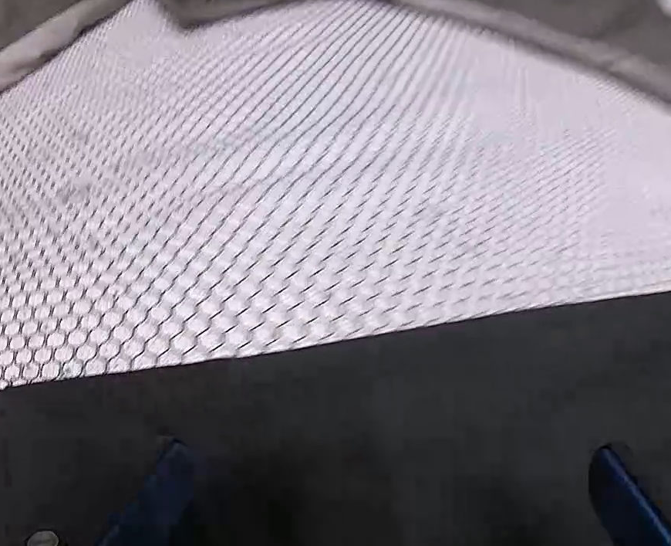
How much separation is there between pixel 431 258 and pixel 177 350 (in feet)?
0.43

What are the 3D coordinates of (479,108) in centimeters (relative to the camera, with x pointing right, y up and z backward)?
(11.0, 13.2, -34.8)

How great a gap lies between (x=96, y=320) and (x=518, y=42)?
467mm

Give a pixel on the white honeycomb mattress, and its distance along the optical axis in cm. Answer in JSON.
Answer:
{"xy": [265, 206], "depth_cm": 25.3}

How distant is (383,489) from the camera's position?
14.1 cm

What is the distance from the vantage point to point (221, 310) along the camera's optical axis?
210mm

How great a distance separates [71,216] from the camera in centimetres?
23.7

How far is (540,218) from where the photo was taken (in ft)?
0.90

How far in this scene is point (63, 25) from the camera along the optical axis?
34.0 cm

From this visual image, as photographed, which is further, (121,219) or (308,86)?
(308,86)

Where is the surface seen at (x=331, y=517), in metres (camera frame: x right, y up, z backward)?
(-0.003, -0.075, -0.134)

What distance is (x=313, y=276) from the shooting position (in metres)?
0.23

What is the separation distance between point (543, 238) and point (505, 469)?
160 mm

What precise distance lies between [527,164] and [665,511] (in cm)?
28.0

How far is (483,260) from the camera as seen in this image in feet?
0.80

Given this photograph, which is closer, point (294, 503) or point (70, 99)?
point (294, 503)

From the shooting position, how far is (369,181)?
0.902 feet

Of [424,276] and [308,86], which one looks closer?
[424,276]
